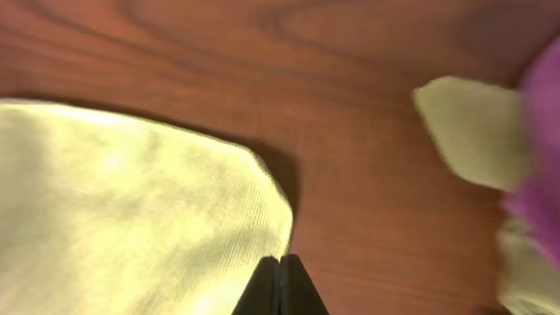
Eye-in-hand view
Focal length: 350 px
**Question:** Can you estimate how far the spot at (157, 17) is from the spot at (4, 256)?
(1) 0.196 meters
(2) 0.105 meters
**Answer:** 1

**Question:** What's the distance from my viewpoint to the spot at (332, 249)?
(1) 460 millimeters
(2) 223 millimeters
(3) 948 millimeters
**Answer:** 2

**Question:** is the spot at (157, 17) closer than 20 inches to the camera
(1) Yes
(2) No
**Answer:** 1

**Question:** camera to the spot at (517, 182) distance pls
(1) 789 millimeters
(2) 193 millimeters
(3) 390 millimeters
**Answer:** 2

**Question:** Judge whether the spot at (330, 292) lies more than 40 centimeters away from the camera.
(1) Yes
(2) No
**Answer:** 2

